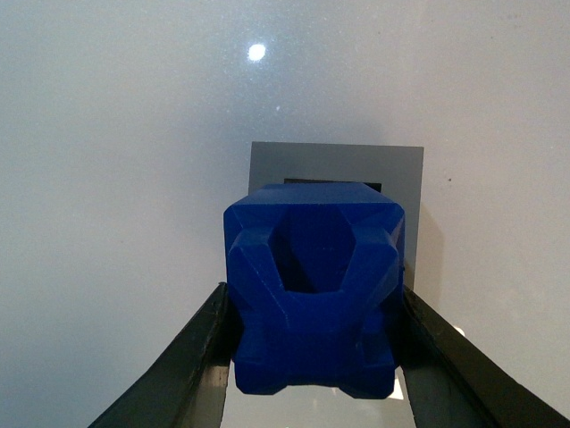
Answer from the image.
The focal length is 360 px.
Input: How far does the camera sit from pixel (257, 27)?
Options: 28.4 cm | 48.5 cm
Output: 28.4 cm
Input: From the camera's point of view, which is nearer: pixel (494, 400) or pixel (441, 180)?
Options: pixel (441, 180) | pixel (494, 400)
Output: pixel (494, 400)
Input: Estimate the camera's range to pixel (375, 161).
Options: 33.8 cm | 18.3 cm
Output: 18.3 cm
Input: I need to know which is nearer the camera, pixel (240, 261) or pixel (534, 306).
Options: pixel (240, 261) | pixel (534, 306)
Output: pixel (240, 261)
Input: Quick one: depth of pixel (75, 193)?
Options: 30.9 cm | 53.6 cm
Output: 30.9 cm
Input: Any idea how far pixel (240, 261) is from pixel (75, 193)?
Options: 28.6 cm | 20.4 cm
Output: 28.6 cm
